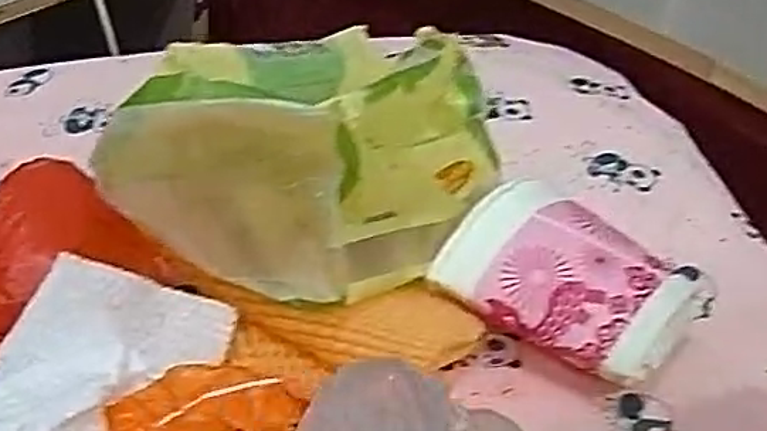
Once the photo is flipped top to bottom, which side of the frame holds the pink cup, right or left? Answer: right
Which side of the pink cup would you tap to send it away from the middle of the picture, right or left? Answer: left
